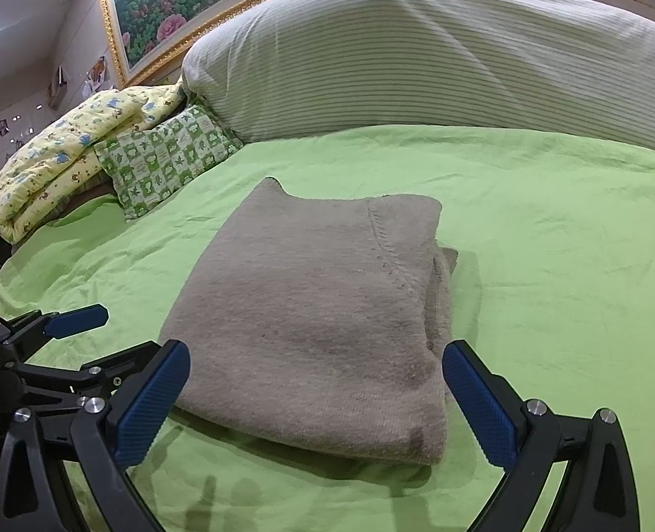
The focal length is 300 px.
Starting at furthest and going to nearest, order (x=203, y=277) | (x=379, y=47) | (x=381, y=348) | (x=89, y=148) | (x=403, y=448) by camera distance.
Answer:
(x=89, y=148) → (x=379, y=47) → (x=203, y=277) → (x=381, y=348) → (x=403, y=448)

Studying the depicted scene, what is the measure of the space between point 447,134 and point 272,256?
1.270 ft

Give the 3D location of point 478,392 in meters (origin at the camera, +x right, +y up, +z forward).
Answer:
(0.048, -0.040, 0.082)

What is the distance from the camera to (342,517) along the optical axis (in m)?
0.13

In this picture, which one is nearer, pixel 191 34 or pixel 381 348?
pixel 381 348

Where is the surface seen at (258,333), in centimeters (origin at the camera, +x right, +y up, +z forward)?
(-4.5, -4.5, 19.3)

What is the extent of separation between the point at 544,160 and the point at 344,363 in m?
0.44

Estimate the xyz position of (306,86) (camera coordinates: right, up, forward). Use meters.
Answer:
(-0.040, 0.360, 0.528)

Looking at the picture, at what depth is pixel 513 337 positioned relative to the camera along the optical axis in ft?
0.63

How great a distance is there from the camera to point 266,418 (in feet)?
0.51

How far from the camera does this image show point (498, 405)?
0.232 ft

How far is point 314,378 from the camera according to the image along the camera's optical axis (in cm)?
16.6

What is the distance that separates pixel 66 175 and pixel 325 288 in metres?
0.68

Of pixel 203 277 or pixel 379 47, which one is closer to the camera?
pixel 203 277

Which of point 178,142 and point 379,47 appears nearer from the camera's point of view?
point 379,47

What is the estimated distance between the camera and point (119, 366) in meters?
0.10

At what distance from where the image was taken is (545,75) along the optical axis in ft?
1.04

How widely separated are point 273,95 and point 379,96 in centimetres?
23.9

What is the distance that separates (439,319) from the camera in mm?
184

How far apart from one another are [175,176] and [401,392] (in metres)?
0.69

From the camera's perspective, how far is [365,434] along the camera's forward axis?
13.5 centimetres

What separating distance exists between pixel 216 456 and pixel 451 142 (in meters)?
0.52

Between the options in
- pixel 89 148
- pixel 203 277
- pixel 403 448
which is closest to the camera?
pixel 403 448
